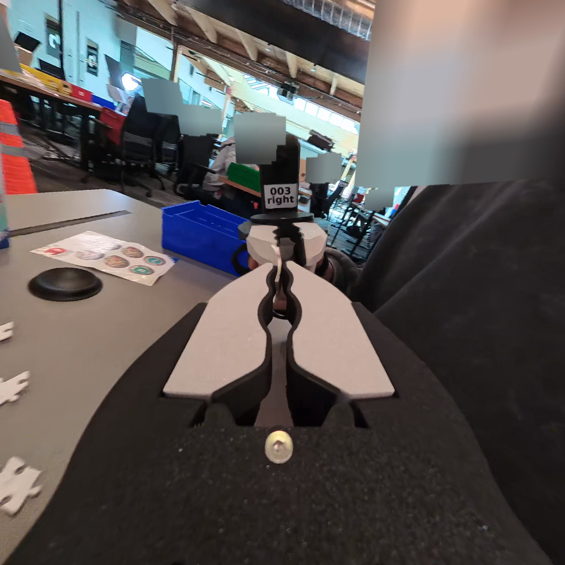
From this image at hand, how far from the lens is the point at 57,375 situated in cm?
26.9

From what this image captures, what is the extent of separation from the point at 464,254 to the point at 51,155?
4.398 metres

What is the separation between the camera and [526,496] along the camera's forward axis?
0.159m

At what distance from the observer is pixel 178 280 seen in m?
0.514

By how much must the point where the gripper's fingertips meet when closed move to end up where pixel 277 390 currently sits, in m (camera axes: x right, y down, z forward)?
(-0.006, 0.175, 0.218)

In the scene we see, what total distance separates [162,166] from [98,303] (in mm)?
5365

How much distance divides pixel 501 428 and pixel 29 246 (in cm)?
70.4

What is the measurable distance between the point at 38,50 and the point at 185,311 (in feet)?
22.226

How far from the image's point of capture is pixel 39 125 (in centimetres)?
385.1

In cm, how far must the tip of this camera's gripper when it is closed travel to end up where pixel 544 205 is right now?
23.3

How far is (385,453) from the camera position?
0.157 ft

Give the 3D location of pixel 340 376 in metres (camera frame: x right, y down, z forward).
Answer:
(0.016, 0.027, 0.067)

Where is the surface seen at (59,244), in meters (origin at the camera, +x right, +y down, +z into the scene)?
(-0.446, -0.076, 0.475)

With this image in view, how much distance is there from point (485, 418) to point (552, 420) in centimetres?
3.8

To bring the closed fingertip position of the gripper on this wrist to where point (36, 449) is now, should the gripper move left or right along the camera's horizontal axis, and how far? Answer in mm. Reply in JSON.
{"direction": "left", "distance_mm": 218}

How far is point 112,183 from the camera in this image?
292.4 cm

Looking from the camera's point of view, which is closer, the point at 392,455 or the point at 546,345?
the point at 392,455

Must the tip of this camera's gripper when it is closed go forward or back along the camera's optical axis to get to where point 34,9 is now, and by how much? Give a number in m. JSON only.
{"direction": "forward", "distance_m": 3.818}

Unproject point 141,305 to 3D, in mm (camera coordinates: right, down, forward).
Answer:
(-244, 40, 412)

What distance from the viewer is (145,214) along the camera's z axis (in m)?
0.770

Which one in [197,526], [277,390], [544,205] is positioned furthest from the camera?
[277,390]

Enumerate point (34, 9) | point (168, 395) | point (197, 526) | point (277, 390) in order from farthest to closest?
point (34, 9) → point (277, 390) → point (168, 395) → point (197, 526)

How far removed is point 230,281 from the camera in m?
0.596

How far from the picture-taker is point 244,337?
0.260 feet

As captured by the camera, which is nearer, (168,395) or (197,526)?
(197,526)

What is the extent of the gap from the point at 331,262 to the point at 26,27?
704.6 centimetres

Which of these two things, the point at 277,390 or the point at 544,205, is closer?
the point at 544,205
